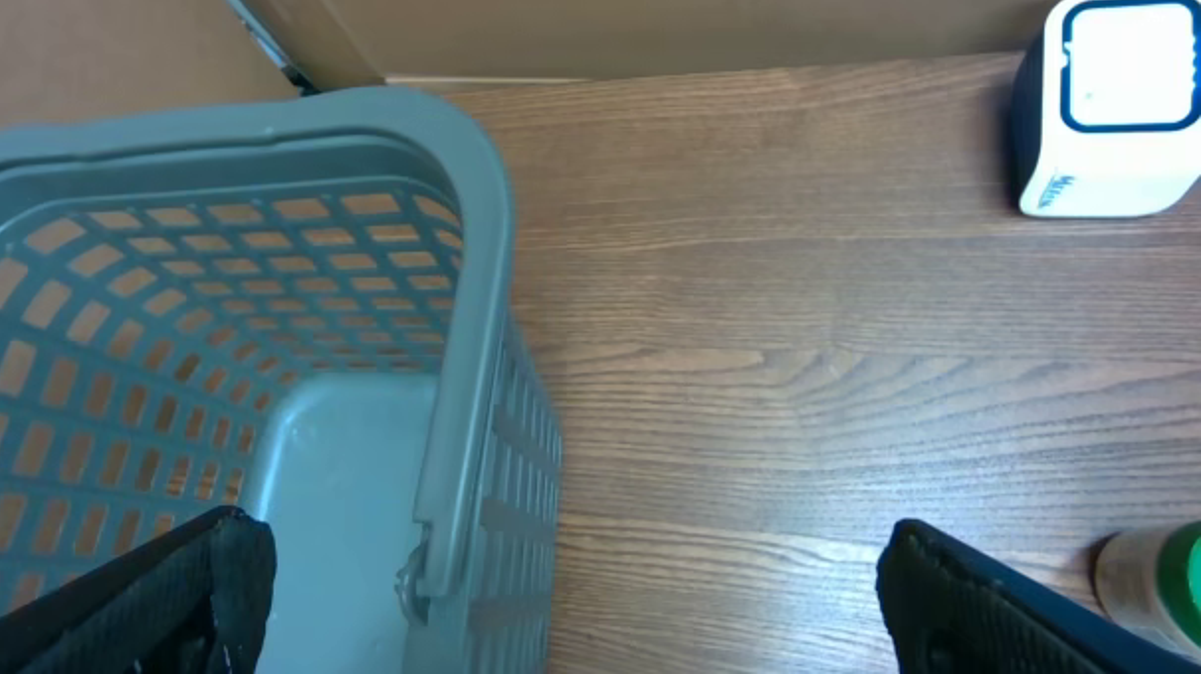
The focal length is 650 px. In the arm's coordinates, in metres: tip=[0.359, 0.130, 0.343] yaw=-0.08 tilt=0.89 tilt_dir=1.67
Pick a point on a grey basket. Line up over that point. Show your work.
Grey basket: pixel (224, 336)
Spot straight below the gripper: (683, 592)
Gap right in the picture: about -0.281 m
Gap up in the picture: about 0.151 m
Picture right, in the arm's axes = (cos(yaw), sin(yaw)) = (cos(-0.08), sin(-0.08)) = (0.997, -0.080)
Picture up, in the arm's axes = (-sin(yaw), cos(yaw)) = (0.080, 0.997)
Move = gap right * picture right + gap up * picture up = -0.281 * (0.997, -0.080) + 0.151 * (0.080, 0.997) = (-0.268, 0.173) m
Goal = tip + move = (0.359, 0.130) + (-0.268, 0.173) = (0.091, 0.303) m
Distance to move = sqrt((-0.268)^2 + 0.173^2) = 0.319 m
Lined up to begin with (within 0.02 m)? 0.319 >= 0.02, so no
